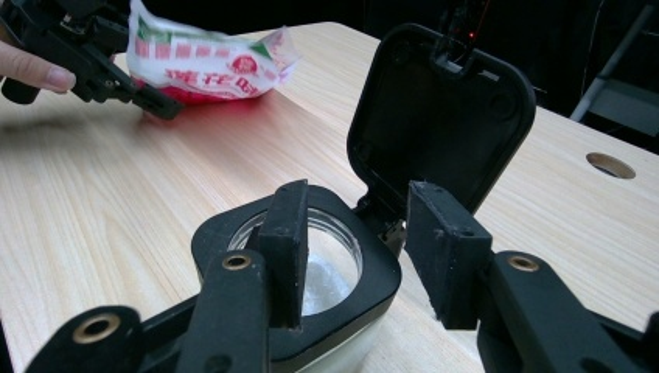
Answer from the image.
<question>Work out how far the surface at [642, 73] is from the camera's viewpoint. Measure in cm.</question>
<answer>That's 127.8 centimetres.</answer>
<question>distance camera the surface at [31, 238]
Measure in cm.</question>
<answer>23.0 centimetres from the camera.</answer>
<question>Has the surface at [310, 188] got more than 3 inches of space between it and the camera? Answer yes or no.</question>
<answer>yes</answer>
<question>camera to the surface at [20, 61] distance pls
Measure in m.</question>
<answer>Depth: 0.245 metres.</answer>
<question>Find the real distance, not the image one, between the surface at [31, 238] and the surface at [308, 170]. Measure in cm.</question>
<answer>Roughly 21.1 centimetres.</answer>
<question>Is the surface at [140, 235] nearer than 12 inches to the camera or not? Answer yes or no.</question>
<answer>yes</answer>
